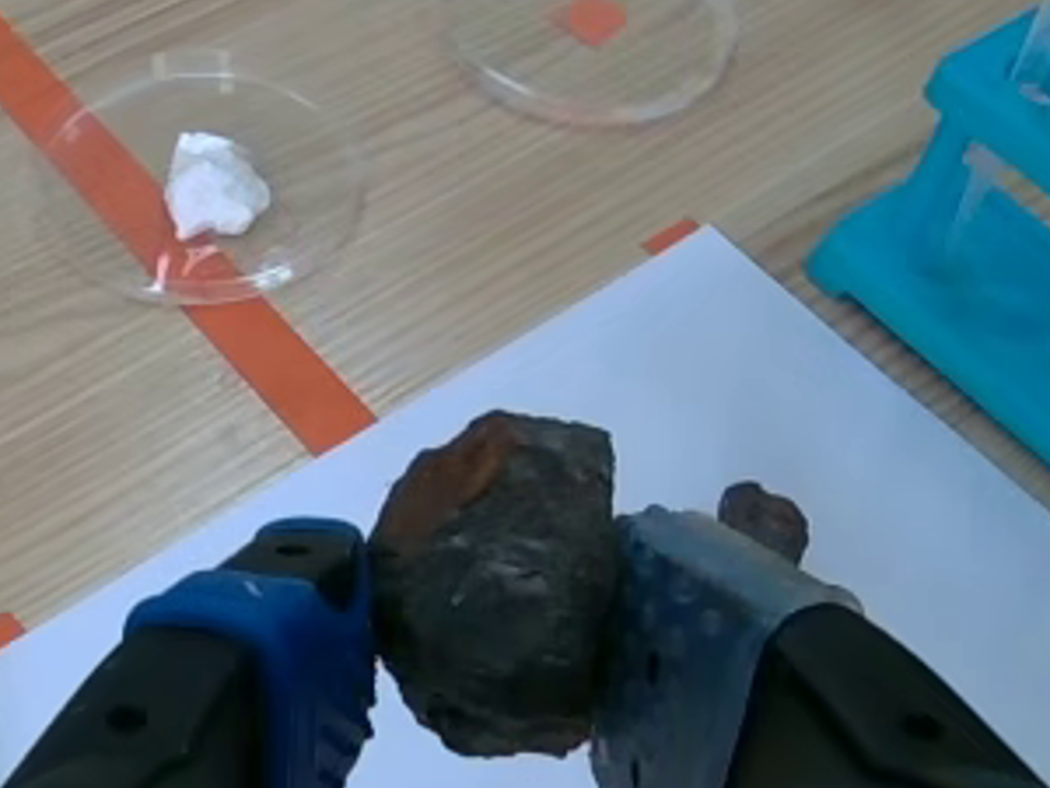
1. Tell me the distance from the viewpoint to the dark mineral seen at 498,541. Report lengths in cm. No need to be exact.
13 centimeters
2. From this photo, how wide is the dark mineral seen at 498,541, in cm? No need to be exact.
2 centimeters
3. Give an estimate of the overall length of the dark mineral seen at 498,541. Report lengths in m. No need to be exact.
0.03 meters
